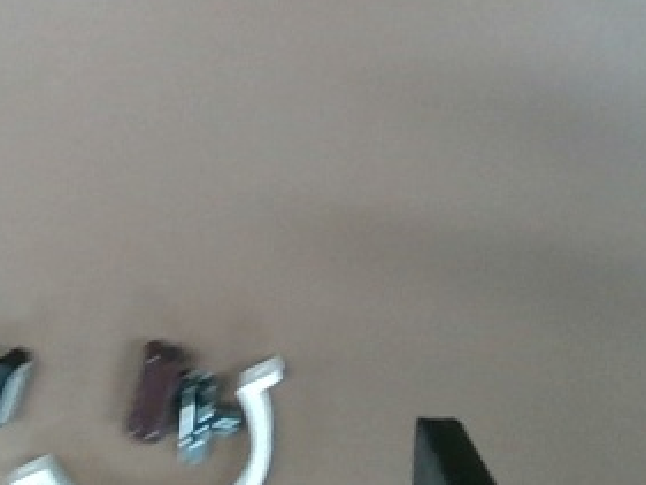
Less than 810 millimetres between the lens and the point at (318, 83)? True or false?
True.
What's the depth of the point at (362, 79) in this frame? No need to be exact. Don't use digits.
Five hundred fifty-nine millimetres.
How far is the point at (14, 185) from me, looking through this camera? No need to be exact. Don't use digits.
Five hundred sixty-one millimetres.
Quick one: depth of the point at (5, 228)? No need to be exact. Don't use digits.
Five hundred seventy millimetres.
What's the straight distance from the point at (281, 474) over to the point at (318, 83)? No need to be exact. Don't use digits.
Two hundred seventy-one millimetres.
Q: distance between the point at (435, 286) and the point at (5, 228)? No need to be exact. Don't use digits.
Two hundred eighty-five millimetres.
